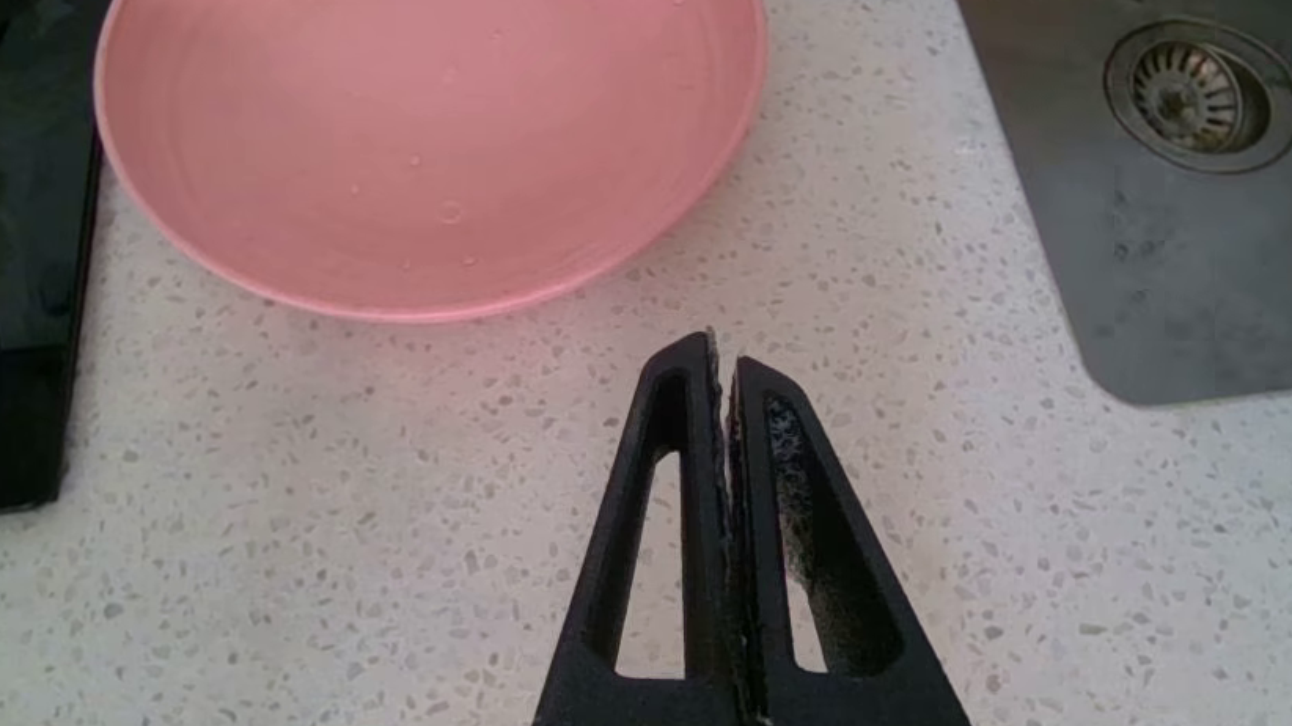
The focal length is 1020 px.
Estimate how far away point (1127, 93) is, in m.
0.606
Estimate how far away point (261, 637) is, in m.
0.260
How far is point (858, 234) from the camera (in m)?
0.316
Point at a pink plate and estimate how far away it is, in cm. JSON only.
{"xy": [433, 55], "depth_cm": 35.0}
